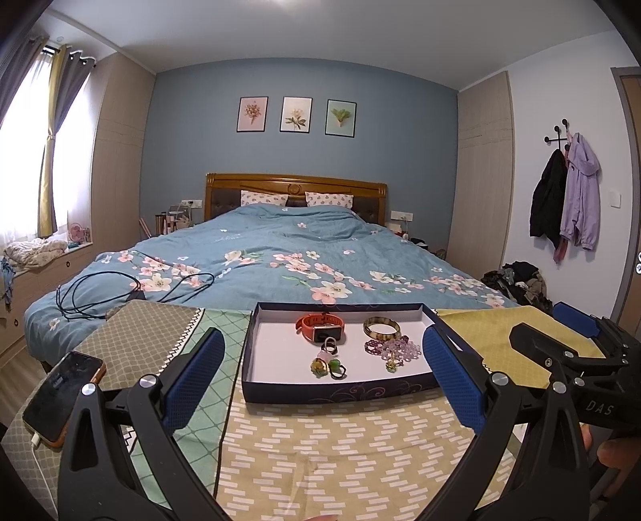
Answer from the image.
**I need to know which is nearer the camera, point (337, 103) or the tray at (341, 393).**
the tray at (341, 393)

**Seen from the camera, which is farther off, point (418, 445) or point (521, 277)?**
point (521, 277)

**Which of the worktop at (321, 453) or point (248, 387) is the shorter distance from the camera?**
the worktop at (321, 453)

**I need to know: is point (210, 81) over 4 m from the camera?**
no

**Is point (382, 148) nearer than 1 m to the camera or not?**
no

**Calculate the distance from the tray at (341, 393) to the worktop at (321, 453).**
0.07 m

